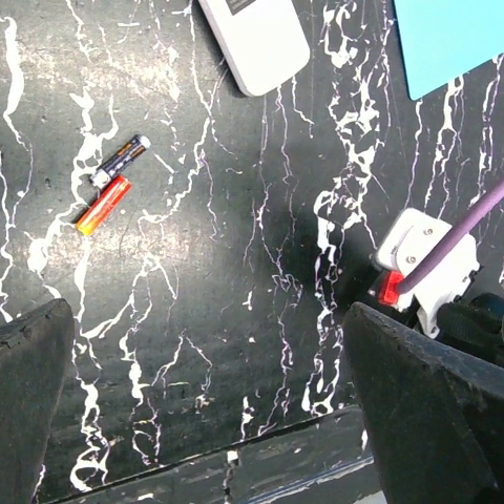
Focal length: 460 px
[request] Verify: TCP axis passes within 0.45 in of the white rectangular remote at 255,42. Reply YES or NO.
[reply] NO
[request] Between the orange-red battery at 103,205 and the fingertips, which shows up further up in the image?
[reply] the orange-red battery at 103,205
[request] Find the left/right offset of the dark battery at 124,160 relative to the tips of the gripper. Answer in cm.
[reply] left: 5.3 cm
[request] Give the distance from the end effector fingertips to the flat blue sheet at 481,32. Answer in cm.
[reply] 39.3 cm
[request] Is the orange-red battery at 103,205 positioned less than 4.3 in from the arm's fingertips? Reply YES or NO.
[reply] NO
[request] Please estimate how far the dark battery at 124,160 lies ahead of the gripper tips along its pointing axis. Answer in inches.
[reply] 5.5 in
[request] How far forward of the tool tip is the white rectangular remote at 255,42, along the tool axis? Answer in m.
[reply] 0.202 m
